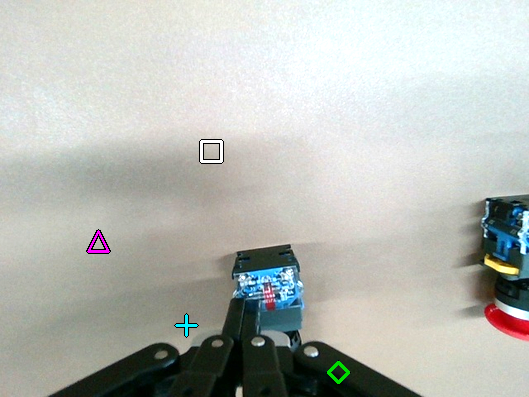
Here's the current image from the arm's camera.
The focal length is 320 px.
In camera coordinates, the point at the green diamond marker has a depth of 3.8 inches.
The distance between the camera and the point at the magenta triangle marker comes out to 7.2 inches.
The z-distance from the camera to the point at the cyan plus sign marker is 7.8 inches.
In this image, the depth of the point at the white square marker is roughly 6.8 inches.
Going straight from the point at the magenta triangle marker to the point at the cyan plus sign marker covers 2.9 inches.
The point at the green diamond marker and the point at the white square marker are 4.7 inches apart.
